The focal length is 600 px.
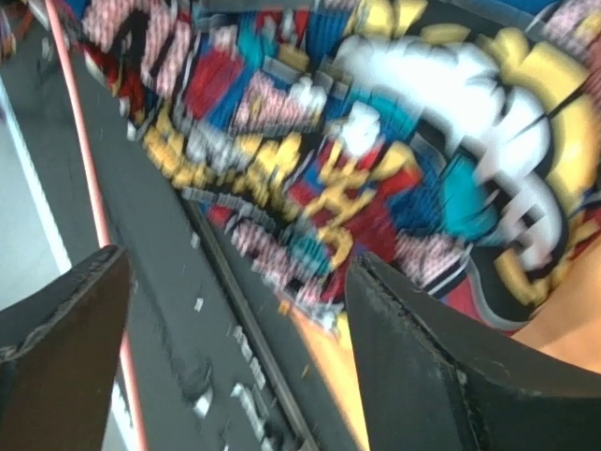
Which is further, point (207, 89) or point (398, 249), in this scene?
point (207, 89)

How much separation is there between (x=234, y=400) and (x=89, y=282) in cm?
31.0

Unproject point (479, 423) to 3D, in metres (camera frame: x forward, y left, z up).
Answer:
(0.067, -0.019, -0.021)

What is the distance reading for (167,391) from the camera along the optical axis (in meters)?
0.425

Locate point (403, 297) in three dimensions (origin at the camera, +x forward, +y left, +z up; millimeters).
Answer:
(109, -18, -12)

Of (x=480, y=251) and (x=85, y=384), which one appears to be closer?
(x=85, y=384)

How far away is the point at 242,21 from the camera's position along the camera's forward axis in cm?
36.3

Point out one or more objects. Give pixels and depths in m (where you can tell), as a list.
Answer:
- hanger wire [83,137]
- shorts [431,67]: 0.317 m

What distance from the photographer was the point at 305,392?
0.391 metres

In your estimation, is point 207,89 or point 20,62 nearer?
point 207,89

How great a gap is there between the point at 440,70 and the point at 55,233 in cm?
33.4

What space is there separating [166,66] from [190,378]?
8.35 inches

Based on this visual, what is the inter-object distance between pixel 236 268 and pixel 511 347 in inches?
13.30

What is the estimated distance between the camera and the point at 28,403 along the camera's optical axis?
0.079 meters

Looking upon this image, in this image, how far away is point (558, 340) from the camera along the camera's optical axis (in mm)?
322

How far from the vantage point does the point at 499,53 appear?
0.298 m

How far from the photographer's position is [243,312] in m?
0.410

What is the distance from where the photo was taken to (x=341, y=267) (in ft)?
1.026
